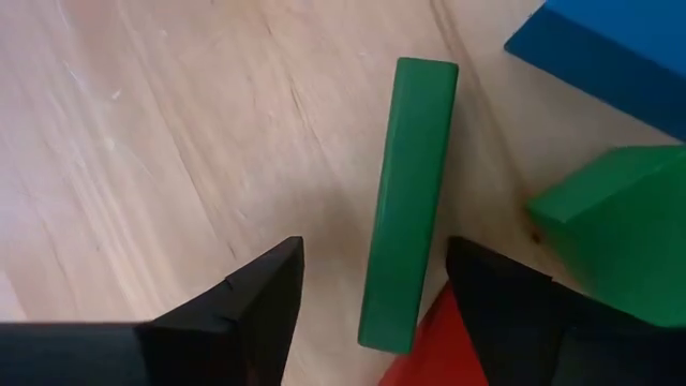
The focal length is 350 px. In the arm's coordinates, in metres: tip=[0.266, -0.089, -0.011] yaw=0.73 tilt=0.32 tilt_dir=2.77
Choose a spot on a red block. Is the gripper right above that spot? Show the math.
Red block: at (430, 349)
Going straight down, the gripper lands at: (377, 257)
Offset right in the image ≈ 0.016 m
Offset up in the image ≈ -0.028 m
Image right, in the arm's axes = (cos(yaw), sin(yaw)) = (cos(0.73), sin(0.73)) = (0.745, 0.667)
Image up, in the arm's axes = (-sin(yaw), cos(yaw)) = (-0.667, 0.745)
Move = offset right × image right + offset up × image up = 0.016 × (0.745, 0.667) + (-0.028) × (-0.667, 0.745) = (0.031, -0.010) m
Target = tip + move = (0.266, -0.089) + (0.031, -0.010) = (0.297, -0.099) m
Distance to move = √(0.031² + (-0.010)²) = 0.033 m
Lined up (within 0.02 m)? 0.033 ≥ 0.02, so no
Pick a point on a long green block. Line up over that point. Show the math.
Long green block: at (408, 193)
Going straight down, the gripper lands at: (377, 257)
Offset right in the image ≈ 0.009 m
Offset up in the image ≈ 0.020 m
Image right, in the arm's axes = (cos(yaw), sin(yaw)) = (cos(0.73), sin(0.73)) = (0.745, 0.667)
Image up, in the arm's axes = (-sin(yaw), cos(yaw)) = (-0.667, 0.745)
Move = offset right × image right + offset up × image up = 0.009 × (0.745, 0.667) + 0.020 × (-0.667, 0.745) = (-0.007, 0.021) m
Target = tip + move = (0.266, -0.089) + (-0.007, 0.021) = (0.259, -0.068) m
Distance to move = √((-0.007)² + 0.021²) = 0.022 m
Lined up to begin with (within 0.02 m)? 0.022 ≥ 0.02, so no
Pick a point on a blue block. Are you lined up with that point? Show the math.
Blue block: at (611, 48)
Going straight down, the gripper lands at: (377, 257)
Offset right in the image ≈ 0.047 m
Offset up in the image ≈ 0.049 m
Image right, in the arm's axes = (cos(yaw), sin(yaw)) = (cos(0.73), sin(0.73)) = (0.745, 0.667)
Image up, in the arm's axes = (-sin(yaw), cos(yaw)) = (-0.667, 0.745)
Move = offset right × image right + offset up × image up = 0.047 × (0.745, 0.667) + 0.049 × (-0.667, 0.745) = (0.002, 0.068) m
Target = tip + move = (0.266, -0.089) + (0.002, 0.068) = (0.268, -0.021) m
Distance to move = √(0.002² + 0.068²) = 0.068 m
Lined up (within 0.02 m)? 0.068 ≥ 0.02, so no
